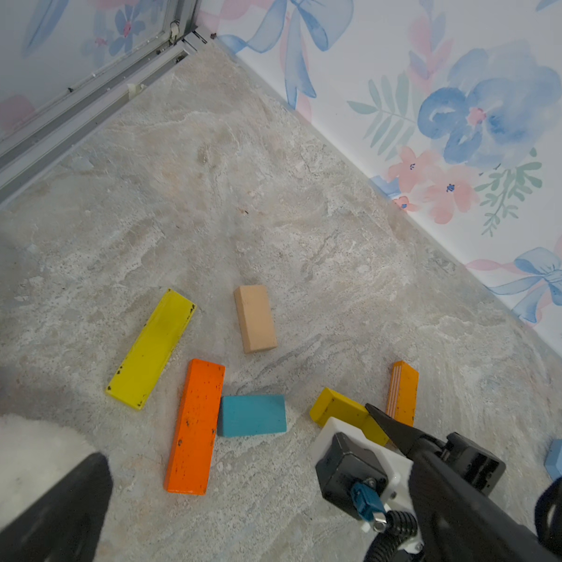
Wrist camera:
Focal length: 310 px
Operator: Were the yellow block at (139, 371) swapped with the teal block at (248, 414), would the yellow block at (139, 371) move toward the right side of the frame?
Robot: yes
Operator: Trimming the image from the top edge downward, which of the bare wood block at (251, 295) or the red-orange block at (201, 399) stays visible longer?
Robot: the red-orange block
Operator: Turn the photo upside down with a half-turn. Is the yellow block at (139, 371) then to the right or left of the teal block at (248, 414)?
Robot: right
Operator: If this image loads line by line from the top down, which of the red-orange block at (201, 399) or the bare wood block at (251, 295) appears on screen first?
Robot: the bare wood block
